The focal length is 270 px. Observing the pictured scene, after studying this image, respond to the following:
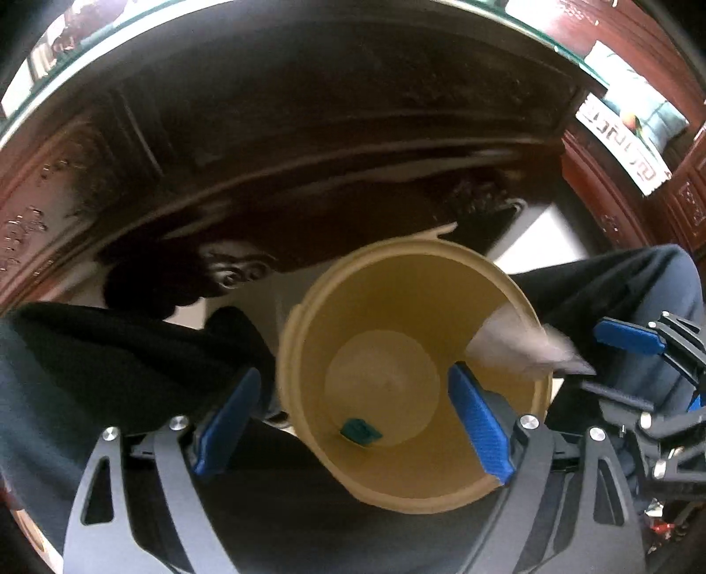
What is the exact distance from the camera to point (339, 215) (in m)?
0.238

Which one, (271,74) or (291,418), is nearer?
(271,74)

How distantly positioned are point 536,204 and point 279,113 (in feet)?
1.319

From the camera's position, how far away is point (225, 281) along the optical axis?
9.25 inches

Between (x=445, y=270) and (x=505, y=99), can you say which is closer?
(x=505, y=99)

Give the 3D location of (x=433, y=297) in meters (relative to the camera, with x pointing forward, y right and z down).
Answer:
(0.377, 0.112, 0.004)

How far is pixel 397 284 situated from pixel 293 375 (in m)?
0.192

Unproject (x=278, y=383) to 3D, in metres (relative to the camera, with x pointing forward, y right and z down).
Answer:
(0.211, -0.063, 0.073)

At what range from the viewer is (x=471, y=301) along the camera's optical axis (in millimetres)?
330

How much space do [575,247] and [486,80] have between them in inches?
27.96

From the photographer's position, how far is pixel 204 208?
176 mm

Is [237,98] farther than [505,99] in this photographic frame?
No

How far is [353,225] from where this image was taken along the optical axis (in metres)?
0.256

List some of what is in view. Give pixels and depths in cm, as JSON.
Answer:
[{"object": "yellow bin", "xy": [300, 336], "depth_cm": 23.6}, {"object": "crumpled teal paper", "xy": [361, 432], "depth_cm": 40.6}]

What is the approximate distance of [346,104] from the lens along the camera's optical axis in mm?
155

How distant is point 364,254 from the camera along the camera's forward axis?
270mm

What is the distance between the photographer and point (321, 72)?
0.126 metres

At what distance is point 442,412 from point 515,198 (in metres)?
0.360
